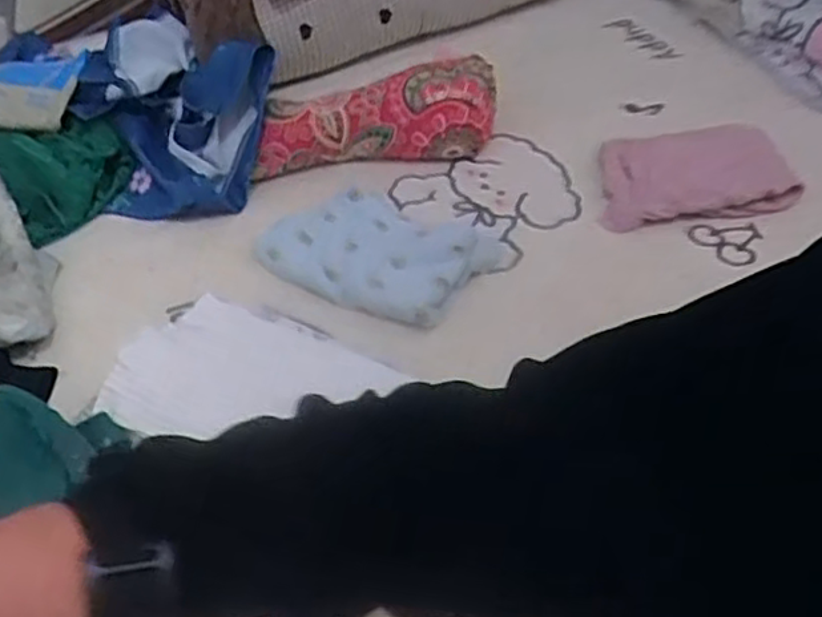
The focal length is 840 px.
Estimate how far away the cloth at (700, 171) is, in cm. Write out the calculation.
Edge pixels: (603, 209), (802, 183)
Real size ≈ 19.5 cm
Apparent size = √((802 - 603)² + (209 - 183)²) = 201 px
Depth = focal length × real size / apparent size = 840 × 19.5 / 201 = 81.5 cm
